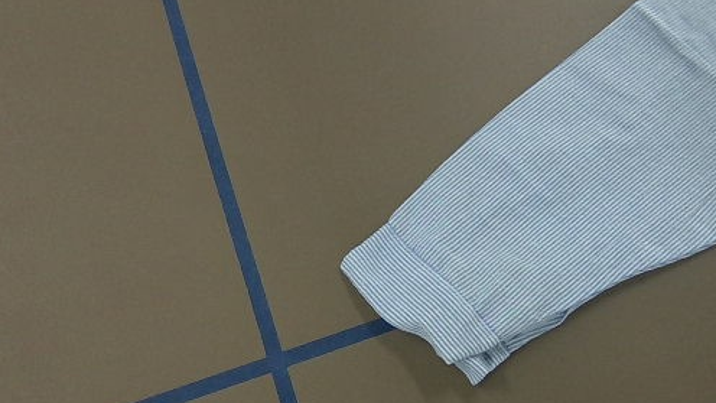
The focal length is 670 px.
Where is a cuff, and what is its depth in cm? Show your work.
Pixel: (399, 285)
Opposite edges: (360, 244), (488, 372)
Apparent span = sqrt((488 - 360)^2 + (372 - 244)^2) = 181 px
Physical span ≈ 11.3 cm
Depth = focal length * physical span / apparent span = 670 * 11.3 / 181 = 41.8 cm
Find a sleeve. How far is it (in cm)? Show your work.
Pixel: (710, 111)
Opposite edges: (578, 51), (714, 243)
Apparent span = sqrt((714 - 578)^2 + (243 - 51)^2) = 235 px
Physical span ≈ 16.1 cm
Depth = focal length * physical span / apparent span = 670 * 16.1 / 235 = 45.9 cm
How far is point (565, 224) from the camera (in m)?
0.435
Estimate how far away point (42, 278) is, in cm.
42.7
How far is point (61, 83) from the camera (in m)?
0.464
